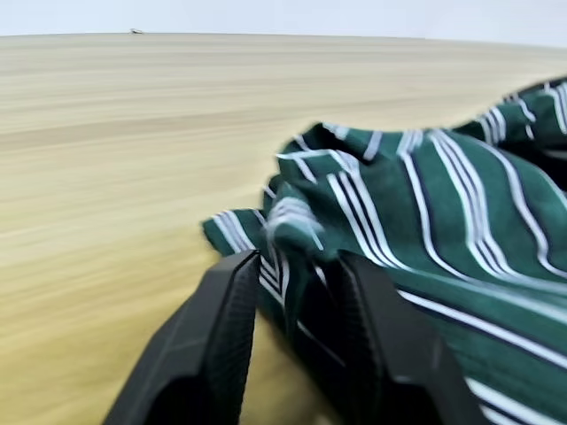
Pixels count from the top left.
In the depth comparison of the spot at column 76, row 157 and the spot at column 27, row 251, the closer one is the spot at column 27, row 251.
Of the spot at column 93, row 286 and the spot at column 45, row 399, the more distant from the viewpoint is the spot at column 93, row 286.
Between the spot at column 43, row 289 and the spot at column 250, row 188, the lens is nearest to the spot at column 43, row 289.
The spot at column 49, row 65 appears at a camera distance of 32.3 cm.
